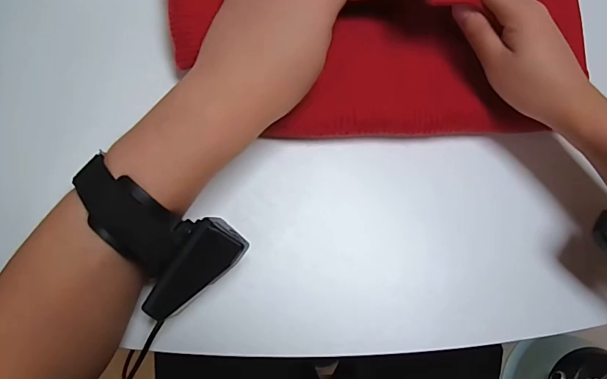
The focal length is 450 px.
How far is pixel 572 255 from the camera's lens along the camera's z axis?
323 mm

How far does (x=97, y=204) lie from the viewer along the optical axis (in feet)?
0.735

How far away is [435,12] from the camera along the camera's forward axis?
349mm

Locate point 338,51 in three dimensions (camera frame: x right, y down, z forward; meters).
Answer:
(0.026, -0.102, 0.322)

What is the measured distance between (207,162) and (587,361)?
41.21 inches

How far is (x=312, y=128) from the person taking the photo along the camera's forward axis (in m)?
0.302

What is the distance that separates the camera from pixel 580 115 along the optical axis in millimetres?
264

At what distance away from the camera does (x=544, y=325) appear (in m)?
0.310

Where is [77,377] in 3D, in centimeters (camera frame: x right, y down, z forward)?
(-13.8, 11.7, 23.3)

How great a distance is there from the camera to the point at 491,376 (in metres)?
0.485

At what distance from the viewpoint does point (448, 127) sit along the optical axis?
0.315 meters

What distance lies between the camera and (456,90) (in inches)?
12.62

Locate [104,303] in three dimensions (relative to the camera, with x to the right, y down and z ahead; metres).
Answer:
(-0.113, 0.066, 0.233)
